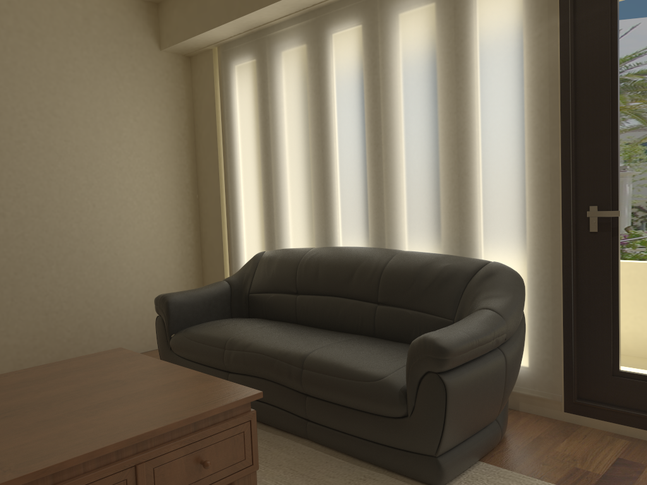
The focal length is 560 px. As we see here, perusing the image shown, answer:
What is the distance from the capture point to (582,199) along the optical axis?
286cm

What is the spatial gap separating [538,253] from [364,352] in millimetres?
1082

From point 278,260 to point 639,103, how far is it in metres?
2.33

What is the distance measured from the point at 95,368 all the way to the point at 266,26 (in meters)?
2.88

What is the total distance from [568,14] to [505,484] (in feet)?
7.42

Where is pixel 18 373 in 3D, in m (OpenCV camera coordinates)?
(-1.42, 0.61, 2.61)

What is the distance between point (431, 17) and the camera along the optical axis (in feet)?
10.9

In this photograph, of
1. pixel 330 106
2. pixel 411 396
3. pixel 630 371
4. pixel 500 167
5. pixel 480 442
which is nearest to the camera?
pixel 411 396

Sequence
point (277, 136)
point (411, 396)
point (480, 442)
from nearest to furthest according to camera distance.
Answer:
point (411, 396), point (480, 442), point (277, 136)

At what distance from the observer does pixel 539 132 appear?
2.95 meters

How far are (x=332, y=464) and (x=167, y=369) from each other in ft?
2.89

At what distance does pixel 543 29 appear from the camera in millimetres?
2889

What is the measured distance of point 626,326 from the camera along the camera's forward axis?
2797mm

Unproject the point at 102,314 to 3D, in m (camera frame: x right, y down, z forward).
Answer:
(-1.80, 0.59, 4.56)

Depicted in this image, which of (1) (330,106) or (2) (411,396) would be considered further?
(1) (330,106)

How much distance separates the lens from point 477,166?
321cm

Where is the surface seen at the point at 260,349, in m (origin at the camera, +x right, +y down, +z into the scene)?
(-0.35, 0.59, 3.07)

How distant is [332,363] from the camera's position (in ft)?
8.91

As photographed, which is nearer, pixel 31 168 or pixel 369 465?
pixel 369 465

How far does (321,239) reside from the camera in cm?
410

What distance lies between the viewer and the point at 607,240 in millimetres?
2796

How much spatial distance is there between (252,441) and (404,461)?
0.69 m
